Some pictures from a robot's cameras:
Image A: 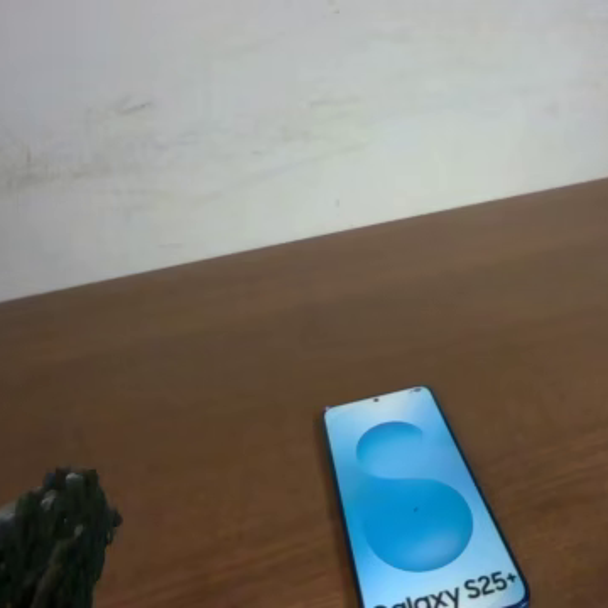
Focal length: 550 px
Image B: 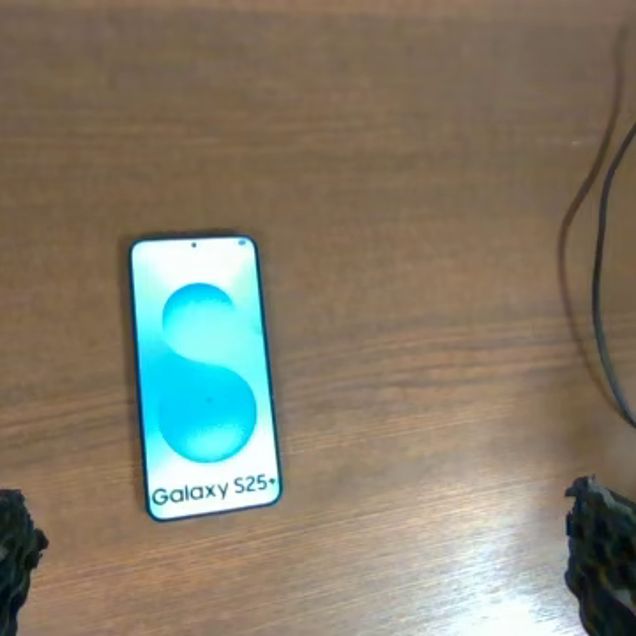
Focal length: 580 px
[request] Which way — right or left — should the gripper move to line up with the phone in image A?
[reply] Right
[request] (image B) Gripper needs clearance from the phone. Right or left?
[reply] Right
